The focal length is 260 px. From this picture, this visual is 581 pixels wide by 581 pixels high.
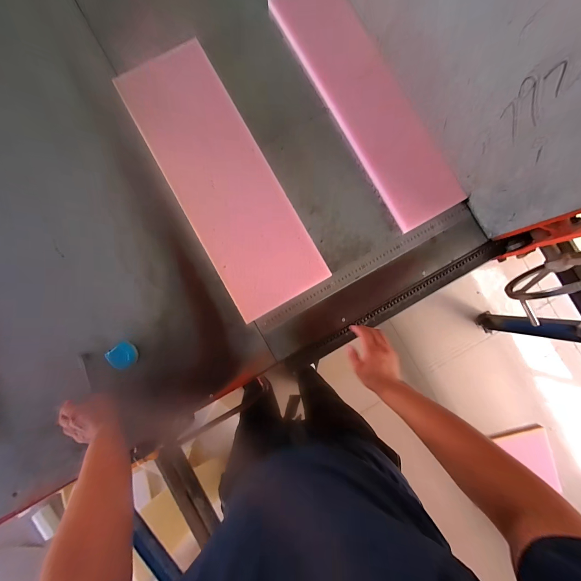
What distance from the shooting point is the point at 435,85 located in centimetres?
57.0

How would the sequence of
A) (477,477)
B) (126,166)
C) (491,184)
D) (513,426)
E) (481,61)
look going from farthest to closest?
(513,426)
(126,166)
(491,184)
(481,61)
(477,477)

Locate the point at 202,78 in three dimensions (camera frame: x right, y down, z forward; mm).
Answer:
(-217, -520, 638)

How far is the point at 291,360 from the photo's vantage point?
0.649m

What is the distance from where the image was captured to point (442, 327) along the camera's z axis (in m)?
1.349

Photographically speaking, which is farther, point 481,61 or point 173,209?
point 173,209

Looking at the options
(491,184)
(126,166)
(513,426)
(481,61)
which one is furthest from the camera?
(513,426)

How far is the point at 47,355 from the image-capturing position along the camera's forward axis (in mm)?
643

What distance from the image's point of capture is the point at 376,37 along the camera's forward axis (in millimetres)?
625

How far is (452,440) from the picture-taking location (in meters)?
0.379

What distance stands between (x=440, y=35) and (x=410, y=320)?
110.6cm

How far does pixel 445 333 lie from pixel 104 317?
1457 mm

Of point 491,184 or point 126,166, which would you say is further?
point 126,166

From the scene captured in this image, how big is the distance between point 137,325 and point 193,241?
246 mm

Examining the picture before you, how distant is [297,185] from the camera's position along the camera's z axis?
64.0cm

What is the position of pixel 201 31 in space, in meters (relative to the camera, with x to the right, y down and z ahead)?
(-0.242, -0.701, 0.704)

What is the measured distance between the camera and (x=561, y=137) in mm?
411

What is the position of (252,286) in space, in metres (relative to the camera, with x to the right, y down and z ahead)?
(-0.091, -0.009, 0.621)

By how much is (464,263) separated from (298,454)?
0.589m

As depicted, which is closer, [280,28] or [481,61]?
[481,61]

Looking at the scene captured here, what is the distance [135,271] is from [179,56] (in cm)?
54.3

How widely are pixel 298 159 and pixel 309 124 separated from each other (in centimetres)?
9.0

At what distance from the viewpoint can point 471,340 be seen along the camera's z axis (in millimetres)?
1372
